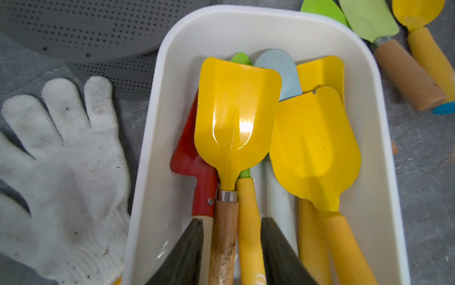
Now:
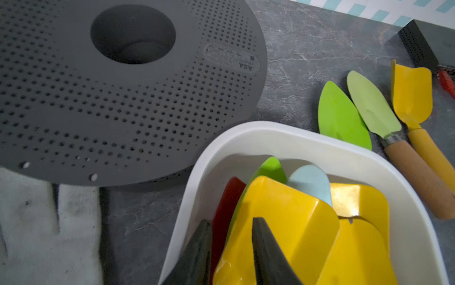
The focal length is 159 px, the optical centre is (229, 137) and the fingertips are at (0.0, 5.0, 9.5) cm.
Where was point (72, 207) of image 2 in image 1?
[95, 109]
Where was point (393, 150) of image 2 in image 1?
[379, 51]
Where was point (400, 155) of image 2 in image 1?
[386, 56]
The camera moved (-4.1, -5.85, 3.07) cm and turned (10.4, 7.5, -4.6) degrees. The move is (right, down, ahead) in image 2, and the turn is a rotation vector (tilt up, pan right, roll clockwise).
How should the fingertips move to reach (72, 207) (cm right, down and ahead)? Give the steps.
In image 1: (95, 109)
Lens distortion: small, but non-square pixels can throw off triangulation
Estimated depth ≈ 11.7 cm
Right of the camera ≈ -11.6 cm
Down from the camera ≈ 4.8 cm
From the fingertips = (right, down, depth) - fingertips = (-11.6, 4.8, 11.7) - (0.0, 5.0, 9.5) = (-11.6, -0.2, 2.2) cm
Would the fingertips close on that exact spot? no
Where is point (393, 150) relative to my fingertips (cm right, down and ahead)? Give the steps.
In image 1: (379, 51)
Lens distortion: small
Without the rotation = (379, 51) rotated by (-10.4, -7.5, 4.6) degrees = (340, 101)
Parallax in x = 340 - 393 = -53 px
Pixels from centre = 340 - 229 = 111 px
Depth = (focal length · move right - pixels from centre · move ahead) / parallax = (159 · (-4.1) - 111 · 3.07) / (-53) = (-651.9 - 340.77) / (-53) = -992.67 / (-53) = 18.7 cm
Right of the camera ≈ 19.2 cm
Down from the camera ≈ 1.4 cm
From the fingertips = (right, down, depth) - fingertips = (19.2, 1.4, 18.7) - (0.0, 5.0, 9.5) = (19.2, -3.6, 9.2) cm
Would the fingertips close on that exact spot? no
